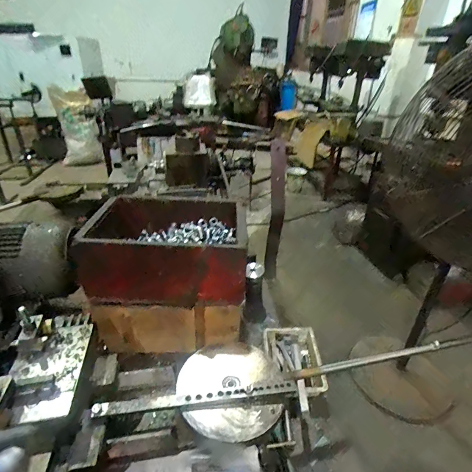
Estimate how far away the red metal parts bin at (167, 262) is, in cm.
79.8
